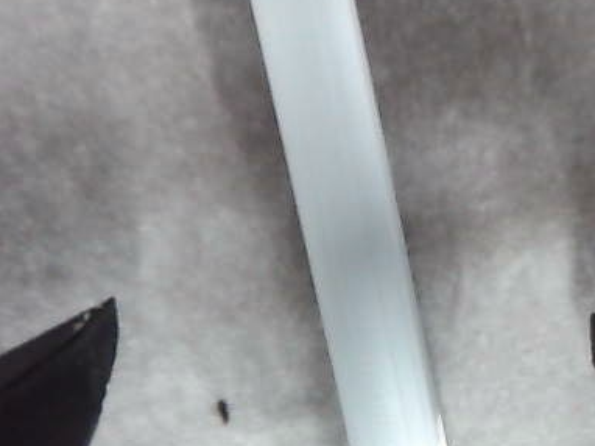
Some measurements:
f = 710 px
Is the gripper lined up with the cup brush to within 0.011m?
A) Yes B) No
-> B
